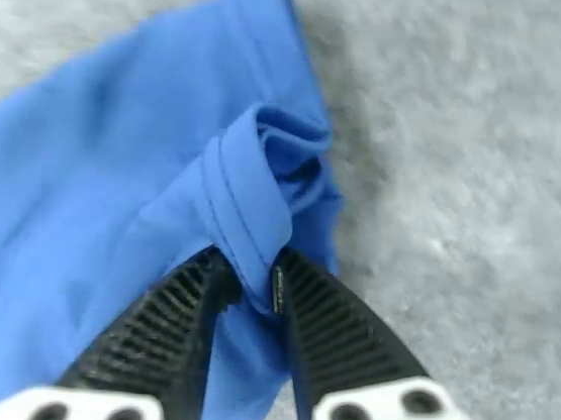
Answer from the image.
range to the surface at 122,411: 3.0 in
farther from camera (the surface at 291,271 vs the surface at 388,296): The surface at 388,296
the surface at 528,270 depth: 6.5 in
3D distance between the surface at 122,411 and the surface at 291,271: 2.2 in
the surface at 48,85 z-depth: 5.9 in
